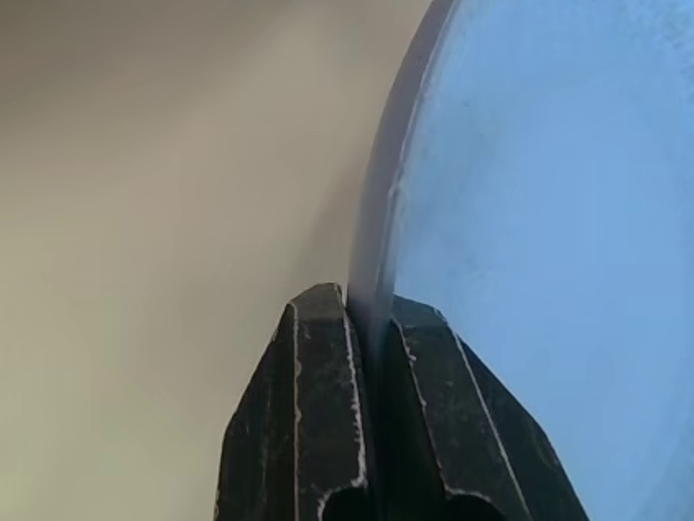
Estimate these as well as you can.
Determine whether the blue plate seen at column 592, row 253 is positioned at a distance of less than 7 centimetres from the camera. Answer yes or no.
no
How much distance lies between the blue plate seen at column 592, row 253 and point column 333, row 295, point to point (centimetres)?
I get 8.5 centimetres.
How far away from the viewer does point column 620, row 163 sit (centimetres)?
I'd say 15.6 centimetres.
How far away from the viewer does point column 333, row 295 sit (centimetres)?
Looks like 8.8 centimetres.
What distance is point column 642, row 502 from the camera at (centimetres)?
About 17.0 centimetres.
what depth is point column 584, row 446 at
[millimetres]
It's roughly 156 millimetres from the lens.
